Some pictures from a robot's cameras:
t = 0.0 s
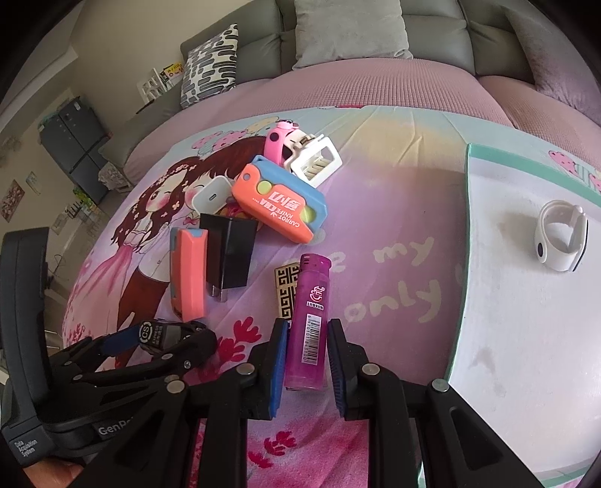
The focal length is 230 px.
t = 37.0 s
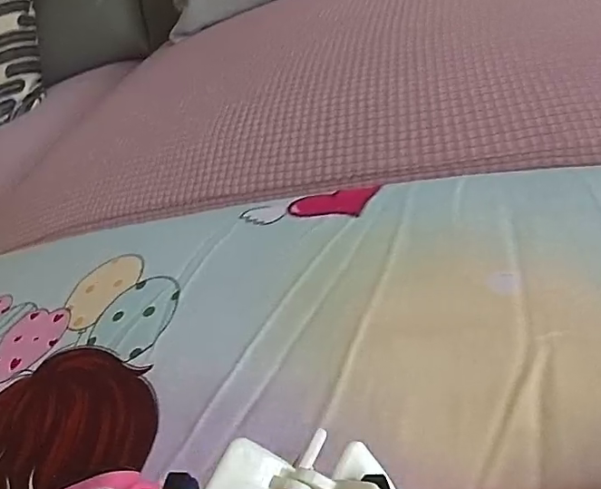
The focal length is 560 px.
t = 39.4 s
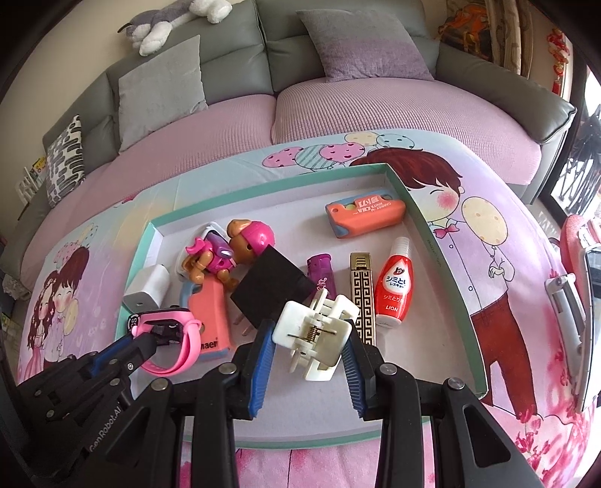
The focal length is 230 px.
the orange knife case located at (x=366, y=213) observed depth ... 19.5 cm
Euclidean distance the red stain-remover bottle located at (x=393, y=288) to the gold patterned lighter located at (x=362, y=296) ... 2.3 cm
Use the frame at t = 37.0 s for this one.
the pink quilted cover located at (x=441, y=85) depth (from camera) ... 37.5 cm
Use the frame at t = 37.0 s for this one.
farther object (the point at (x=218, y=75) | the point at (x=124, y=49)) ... the point at (x=124, y=49)
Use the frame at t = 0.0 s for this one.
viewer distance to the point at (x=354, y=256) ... 15.6 cm
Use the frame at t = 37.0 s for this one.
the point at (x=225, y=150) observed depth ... 42.5 cm
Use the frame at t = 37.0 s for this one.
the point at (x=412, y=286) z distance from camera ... 23.7 cm
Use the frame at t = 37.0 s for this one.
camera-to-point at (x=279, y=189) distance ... 37.0 cm
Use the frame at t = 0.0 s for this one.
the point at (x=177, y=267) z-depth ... 14.8 cm
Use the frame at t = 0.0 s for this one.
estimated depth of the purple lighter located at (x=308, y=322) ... 11.4 cm
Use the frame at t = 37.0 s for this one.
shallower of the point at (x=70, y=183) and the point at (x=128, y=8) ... the point at (x=70, y=183)
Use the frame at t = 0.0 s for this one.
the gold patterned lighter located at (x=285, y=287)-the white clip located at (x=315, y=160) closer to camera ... the gold patterned lighter
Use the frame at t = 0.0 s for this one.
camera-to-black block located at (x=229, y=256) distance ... 15.1 cm
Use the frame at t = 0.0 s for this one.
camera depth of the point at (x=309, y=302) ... 12.1 cm
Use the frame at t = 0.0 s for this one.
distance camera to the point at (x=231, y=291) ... 17.2 cm
